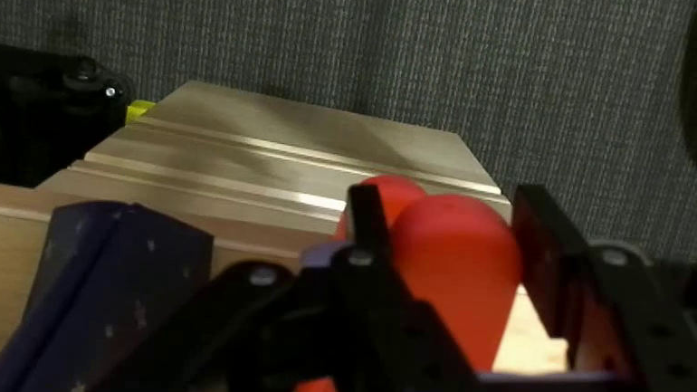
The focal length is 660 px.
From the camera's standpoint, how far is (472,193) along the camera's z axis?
66.8 centimetres

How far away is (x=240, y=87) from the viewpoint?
3.265 feet

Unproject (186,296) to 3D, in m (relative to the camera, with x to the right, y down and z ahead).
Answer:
(-0.055, 0.034, 0.225)

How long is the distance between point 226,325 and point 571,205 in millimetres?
1039

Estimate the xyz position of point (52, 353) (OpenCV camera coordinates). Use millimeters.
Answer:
(-72, 38, 162)

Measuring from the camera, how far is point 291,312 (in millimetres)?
118

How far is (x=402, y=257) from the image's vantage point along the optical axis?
158 mm

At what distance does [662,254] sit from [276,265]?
111.8cm

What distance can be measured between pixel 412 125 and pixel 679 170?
0.45m

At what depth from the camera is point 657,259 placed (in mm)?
1109

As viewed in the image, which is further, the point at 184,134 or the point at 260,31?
the point at 260,31

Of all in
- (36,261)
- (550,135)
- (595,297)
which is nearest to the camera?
(595,297)

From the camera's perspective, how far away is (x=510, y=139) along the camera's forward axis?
40.78 inches

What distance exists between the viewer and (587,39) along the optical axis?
989 millimetres

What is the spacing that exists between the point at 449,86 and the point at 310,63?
0.21 m

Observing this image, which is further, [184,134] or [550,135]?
[550,135]

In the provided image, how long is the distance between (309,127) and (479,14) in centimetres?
34.6

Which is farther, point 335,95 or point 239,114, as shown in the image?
point 335,95

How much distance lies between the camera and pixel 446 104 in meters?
1.01

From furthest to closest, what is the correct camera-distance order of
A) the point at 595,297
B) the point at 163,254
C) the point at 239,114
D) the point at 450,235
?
the point at 239,114 > the point at 163,254 > the point at 450,235 > the point at 595,297

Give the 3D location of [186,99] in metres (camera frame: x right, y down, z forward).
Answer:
(-0.202, -0.121, 0.814)

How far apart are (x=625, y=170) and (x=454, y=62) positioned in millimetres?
325

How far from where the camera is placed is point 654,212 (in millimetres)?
1082
